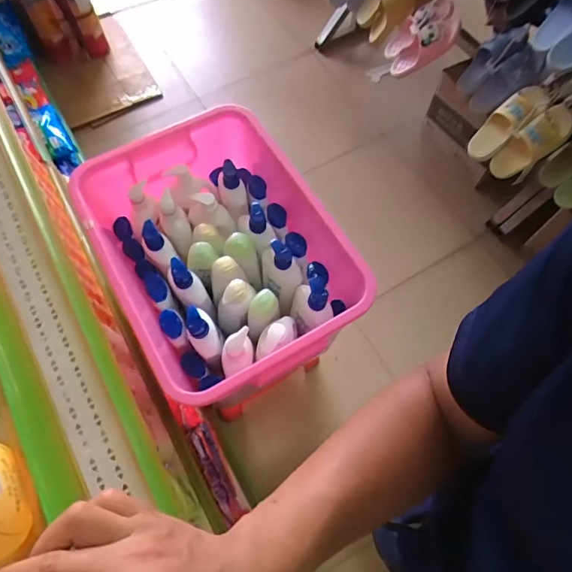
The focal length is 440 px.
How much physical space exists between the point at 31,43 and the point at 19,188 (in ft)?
5.588

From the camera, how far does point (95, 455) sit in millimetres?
565

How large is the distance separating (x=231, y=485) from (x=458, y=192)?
1345mm

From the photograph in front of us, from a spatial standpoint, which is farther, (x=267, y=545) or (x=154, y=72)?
(x=154, y=72)

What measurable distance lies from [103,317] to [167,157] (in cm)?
38.3

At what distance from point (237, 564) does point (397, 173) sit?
1.682 metres

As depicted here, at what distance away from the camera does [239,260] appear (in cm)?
92.7

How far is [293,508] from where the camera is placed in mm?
311

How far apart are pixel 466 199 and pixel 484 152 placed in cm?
49.0

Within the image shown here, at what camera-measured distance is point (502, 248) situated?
1.469m

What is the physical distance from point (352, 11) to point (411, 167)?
2.009 ft

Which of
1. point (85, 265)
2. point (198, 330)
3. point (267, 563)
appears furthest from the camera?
point (85, 265)

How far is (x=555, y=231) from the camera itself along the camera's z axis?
1427mm

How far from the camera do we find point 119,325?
962 millimetres

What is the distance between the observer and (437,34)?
3.993ft

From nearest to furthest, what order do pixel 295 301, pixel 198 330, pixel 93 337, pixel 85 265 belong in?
1. pixel 93 337
2. pixel 198 330
3. pixel 295 301
4. pixel 85 265

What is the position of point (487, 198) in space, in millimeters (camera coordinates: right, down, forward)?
(791, -346, 1706)

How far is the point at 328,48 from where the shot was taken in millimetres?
2004

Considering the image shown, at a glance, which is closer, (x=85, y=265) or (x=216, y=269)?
(x=216, y=269)

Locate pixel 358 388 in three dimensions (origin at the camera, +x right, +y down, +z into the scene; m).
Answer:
(0.242, 0.342, 1.448)

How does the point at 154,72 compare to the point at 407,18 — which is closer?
the point at 407,18

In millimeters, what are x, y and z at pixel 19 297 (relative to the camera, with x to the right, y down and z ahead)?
(-399, 17, 652)

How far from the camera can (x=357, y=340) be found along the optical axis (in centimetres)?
142.1
